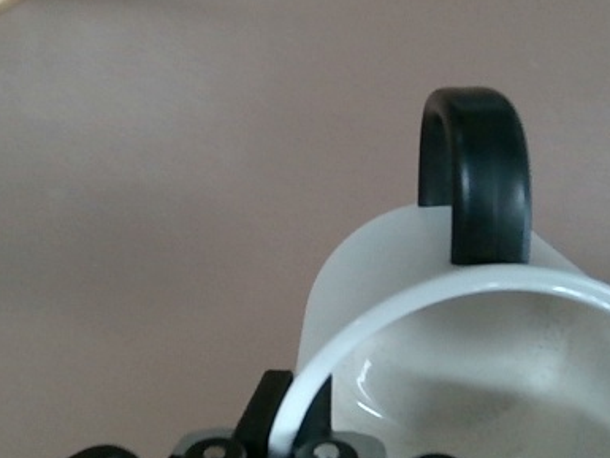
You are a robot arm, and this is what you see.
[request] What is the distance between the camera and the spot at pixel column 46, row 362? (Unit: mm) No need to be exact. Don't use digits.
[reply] four hundred ninety-three millimetres
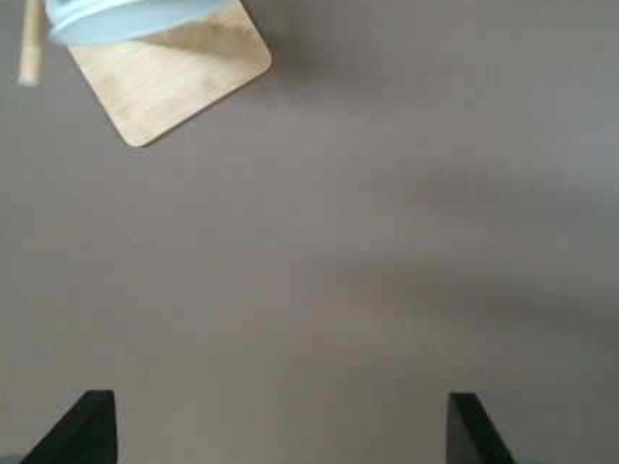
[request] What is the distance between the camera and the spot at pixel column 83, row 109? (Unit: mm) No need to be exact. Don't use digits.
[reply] five hundred forty-two millimetres
